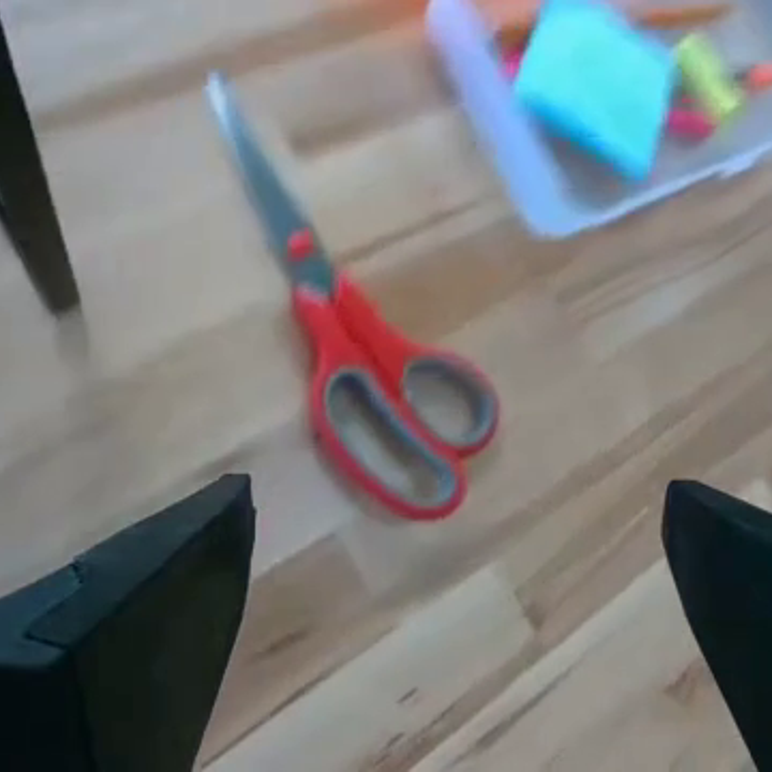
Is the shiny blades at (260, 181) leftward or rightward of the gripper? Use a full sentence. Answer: Measured against the claw, the shiny blades at (260, 181) lies left.
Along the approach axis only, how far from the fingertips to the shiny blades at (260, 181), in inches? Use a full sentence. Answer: Projected onto the approach axis, the distance from the fingertips to the shiny blades at (260, 181) comes to 7.7 inches.
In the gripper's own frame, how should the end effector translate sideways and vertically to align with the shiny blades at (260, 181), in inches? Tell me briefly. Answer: Move 2.8 inches left and 1.6 inches up.
